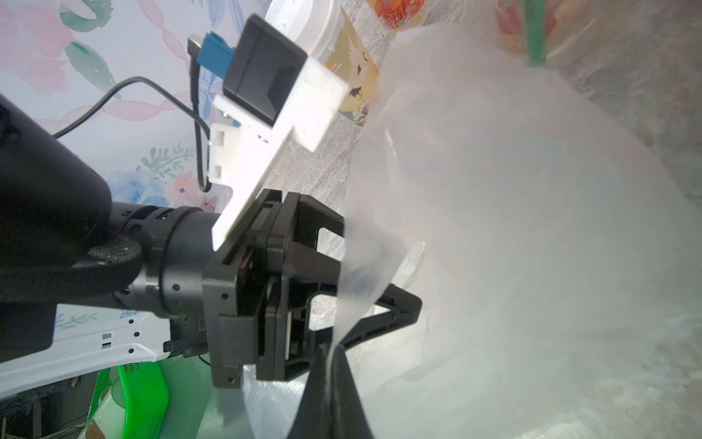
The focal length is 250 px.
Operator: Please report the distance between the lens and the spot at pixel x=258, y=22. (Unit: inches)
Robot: 3.7 in
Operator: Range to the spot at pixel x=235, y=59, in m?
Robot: 0.097 m
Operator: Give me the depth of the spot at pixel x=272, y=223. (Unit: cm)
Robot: 12.7 cm
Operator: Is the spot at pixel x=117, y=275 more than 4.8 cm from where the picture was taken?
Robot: yes
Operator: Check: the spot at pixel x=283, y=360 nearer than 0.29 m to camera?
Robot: yes
